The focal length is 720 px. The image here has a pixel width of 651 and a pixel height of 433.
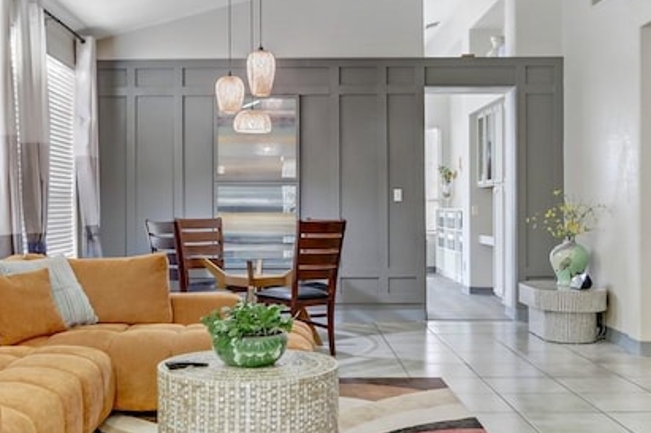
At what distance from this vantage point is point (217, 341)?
2.93m

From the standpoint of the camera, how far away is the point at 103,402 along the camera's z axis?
3.37m

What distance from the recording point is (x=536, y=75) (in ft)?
23.3

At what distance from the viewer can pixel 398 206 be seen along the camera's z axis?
23.3 ft

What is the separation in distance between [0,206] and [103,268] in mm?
752

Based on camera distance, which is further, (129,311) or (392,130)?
(392,130)

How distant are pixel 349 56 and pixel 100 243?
3.02 meters

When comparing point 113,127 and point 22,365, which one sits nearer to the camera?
point 22,365

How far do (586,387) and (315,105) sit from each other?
3772 millimetres

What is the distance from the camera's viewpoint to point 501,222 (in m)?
8.23

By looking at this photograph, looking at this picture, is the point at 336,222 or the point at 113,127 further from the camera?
the point at 113,127

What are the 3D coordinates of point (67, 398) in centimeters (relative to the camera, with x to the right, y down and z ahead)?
(-102, 72, 283)

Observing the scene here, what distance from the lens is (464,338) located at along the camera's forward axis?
20.1 feet

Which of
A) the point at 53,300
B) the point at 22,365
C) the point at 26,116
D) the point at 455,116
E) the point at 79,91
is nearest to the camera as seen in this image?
the point at 22,365

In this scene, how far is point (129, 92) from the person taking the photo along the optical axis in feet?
22.9

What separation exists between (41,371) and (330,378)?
3.89 ft

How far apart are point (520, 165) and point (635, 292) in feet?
6.19

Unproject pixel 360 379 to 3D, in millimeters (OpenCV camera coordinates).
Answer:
(219, 1033, 4588)

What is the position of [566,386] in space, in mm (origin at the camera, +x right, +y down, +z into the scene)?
(1487, 1047, 4522)

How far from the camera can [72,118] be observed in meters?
6.41

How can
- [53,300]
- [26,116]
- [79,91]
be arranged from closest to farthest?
[53,300] < [26,116] < [79,91]

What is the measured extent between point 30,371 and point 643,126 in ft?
15.2

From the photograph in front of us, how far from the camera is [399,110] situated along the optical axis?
279 inches
